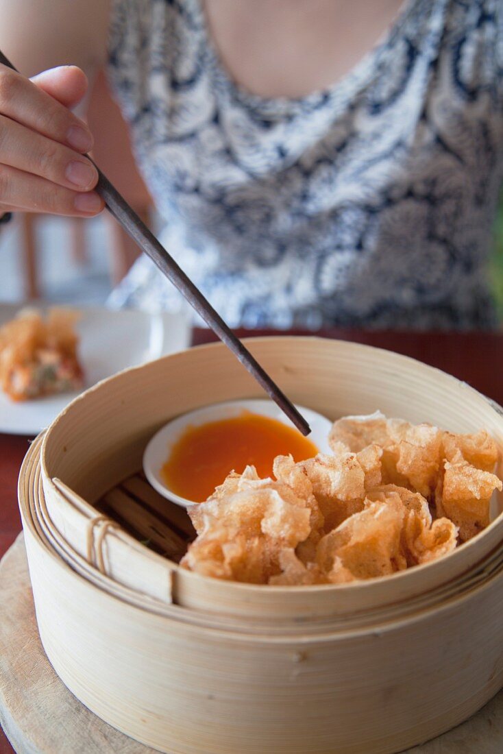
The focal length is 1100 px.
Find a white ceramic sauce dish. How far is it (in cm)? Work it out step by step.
Pixel: (218, 414)
Endpoints: (143, 456), (315, 411)
Size in the image = √((315 − 143)² + (456 − 411)²) = 178 px
True size ≈ 8.0 cm
Depth = focal length × true size ÷ size in the image = 1100 × 8.0 ÷ 178 = 49.4 cm
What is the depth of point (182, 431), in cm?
49.2
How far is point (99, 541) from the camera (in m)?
0.365
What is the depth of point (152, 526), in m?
0.455
